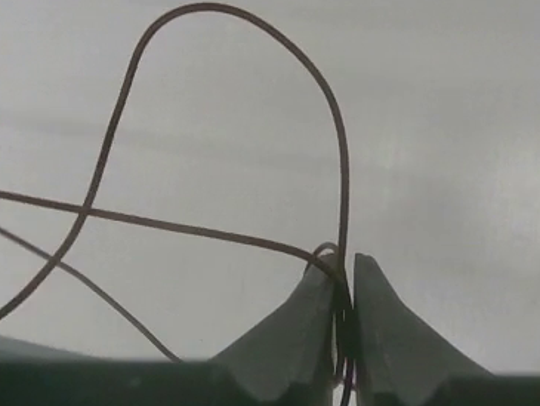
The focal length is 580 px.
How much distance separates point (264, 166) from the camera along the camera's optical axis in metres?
0.351

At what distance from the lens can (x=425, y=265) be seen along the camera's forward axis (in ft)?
1.061

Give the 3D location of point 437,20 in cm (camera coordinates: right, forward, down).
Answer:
(9.4, 31.4, -10.3)

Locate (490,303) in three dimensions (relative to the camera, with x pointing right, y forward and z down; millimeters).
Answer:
(124, 313, 56)

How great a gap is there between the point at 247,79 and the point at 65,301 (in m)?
0.190

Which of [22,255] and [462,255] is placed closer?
[462,255]

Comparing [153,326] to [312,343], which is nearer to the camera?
[312,343]

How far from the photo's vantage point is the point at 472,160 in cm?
31.2

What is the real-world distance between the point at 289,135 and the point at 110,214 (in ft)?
0.423

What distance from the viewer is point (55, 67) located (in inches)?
15.40

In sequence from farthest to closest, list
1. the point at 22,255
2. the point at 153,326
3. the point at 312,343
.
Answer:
1. the point at 22,255
2. the point at 153,326
3. the point at 312,343

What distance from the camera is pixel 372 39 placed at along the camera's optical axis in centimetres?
32.6

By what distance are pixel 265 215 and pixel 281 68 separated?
0.288ft

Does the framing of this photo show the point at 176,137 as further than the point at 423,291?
Yes

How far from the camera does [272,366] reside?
0.080 m

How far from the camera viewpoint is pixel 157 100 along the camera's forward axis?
37.0 cm

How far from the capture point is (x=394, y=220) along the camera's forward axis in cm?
32.8

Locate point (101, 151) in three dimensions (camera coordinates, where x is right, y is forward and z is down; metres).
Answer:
(-0.106, 0.384, -0.033)

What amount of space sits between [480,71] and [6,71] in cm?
30.3

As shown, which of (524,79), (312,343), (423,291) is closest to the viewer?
(312,343)

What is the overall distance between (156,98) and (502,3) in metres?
0.213

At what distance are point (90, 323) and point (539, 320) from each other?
0.921 feet

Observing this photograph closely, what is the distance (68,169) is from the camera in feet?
1.288
